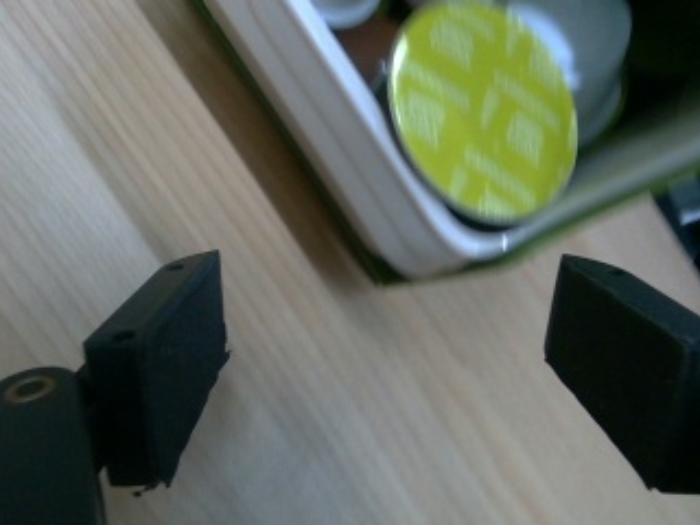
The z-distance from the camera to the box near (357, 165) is 12cm.
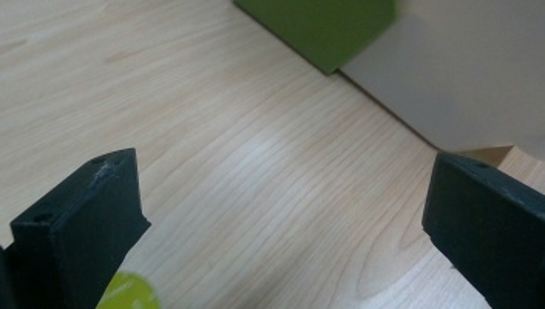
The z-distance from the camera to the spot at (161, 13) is 28cm.
